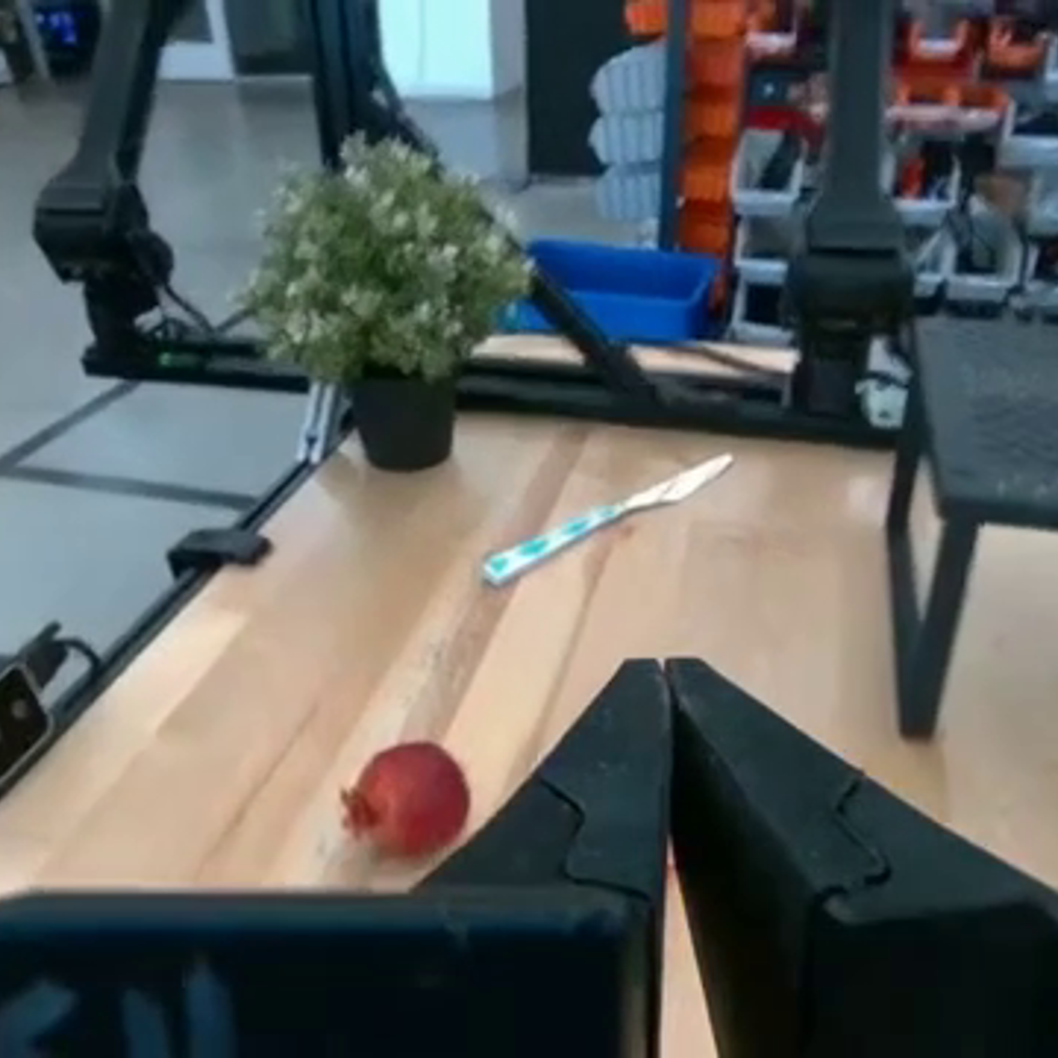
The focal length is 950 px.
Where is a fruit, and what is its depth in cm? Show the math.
Pixel: (407, 797)
Opposite edges: (376, 845), (447, 755)
Span in pixels = sqrt((447 - 376)^2 + (845 - 755)^2) = 115 px
Real span: about 4.5 cm
Depth = focal length * real span / span in pixels = 950 * 4.5 / 115 = 37.2 cm
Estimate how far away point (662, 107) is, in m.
2.585
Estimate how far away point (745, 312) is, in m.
2.421
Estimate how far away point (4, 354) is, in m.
3.144
